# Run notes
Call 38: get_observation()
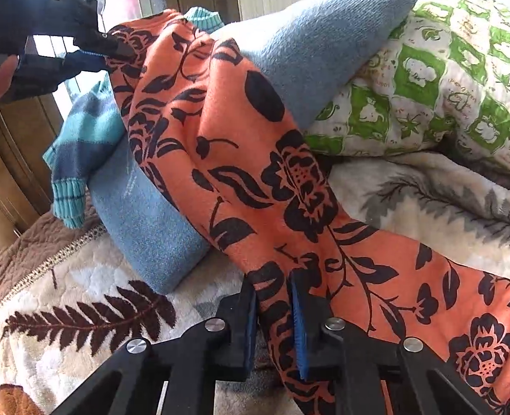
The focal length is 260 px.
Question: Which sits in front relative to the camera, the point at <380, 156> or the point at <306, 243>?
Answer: point at <306, 243>

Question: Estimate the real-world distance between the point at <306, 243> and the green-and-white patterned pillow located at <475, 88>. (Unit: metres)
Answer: 0.178

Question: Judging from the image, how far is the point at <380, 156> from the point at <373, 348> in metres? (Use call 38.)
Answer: 0.194

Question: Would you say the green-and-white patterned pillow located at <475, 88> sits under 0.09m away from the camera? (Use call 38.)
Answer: No

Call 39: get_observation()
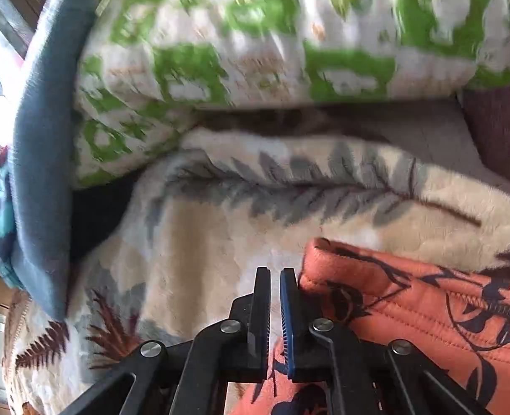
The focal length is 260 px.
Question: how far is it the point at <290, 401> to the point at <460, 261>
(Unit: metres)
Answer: 0.102

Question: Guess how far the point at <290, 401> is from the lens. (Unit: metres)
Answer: 0.084

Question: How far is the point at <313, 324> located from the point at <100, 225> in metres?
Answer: 0.232

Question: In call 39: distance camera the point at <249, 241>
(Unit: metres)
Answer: 0.160

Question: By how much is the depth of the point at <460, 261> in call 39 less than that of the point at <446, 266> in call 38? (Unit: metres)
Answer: 0.046

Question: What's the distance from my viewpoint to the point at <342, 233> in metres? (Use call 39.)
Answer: 0.135

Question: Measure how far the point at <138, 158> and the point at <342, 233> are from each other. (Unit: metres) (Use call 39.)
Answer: 0.167

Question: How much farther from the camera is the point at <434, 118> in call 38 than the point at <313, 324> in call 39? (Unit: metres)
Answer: 0.087

